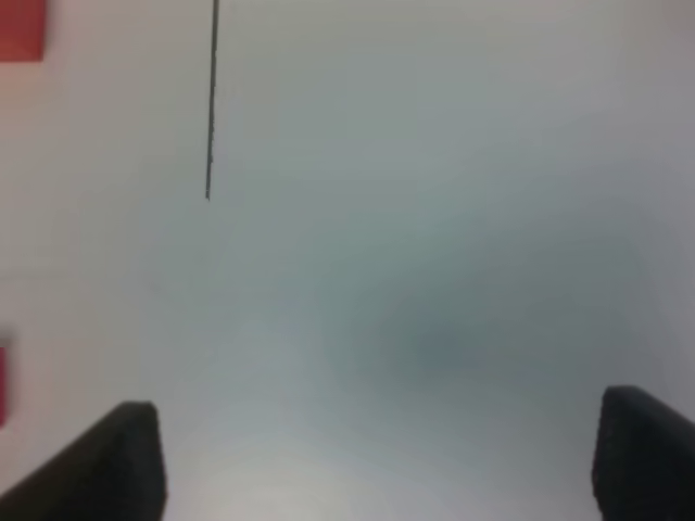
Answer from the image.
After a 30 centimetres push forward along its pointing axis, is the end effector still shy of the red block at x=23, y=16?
nope

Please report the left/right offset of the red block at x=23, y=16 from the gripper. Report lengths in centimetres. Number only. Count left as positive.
+15.2

